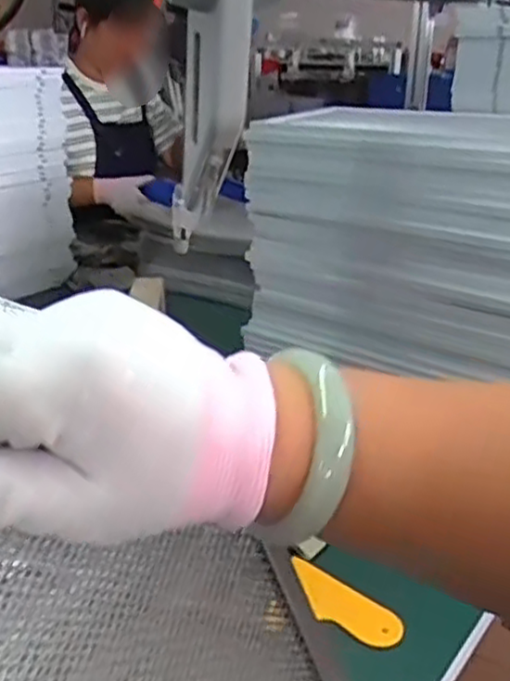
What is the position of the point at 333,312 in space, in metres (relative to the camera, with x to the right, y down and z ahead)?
(0.084, -0.031, 0.777)

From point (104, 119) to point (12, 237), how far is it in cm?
74.1

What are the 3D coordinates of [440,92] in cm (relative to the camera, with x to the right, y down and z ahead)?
(36.5, -48.7, 140.9)

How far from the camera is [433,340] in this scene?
71.1 centimetres

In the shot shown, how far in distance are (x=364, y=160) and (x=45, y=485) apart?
562mm

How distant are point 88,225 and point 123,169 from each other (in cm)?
15.8

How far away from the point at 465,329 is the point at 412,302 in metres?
0.056

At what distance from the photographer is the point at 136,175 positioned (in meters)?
1.670

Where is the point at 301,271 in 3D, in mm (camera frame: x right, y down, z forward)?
(51, -76, 789)

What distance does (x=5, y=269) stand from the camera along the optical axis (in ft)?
3.656

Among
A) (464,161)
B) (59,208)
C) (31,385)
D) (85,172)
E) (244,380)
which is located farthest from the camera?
(85,172)

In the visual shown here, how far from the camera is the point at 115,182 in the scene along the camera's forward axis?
165.4cm

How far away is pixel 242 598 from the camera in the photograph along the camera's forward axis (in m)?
0.299

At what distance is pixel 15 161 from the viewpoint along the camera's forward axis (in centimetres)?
109.7

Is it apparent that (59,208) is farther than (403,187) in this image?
Yes

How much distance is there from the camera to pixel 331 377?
0.262m

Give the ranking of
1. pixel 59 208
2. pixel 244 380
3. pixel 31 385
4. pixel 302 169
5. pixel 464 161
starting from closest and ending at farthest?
pixel 31 385 → pixel 244 380 → pixel 464 161 → pixel 302 169 → pixel 59 208

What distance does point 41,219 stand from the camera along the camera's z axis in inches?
45.69

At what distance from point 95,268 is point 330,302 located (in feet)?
1.961

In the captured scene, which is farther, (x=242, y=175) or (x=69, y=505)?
(x=242, y=175)

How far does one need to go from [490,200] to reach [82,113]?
4.141ft

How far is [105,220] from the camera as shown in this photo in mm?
1663
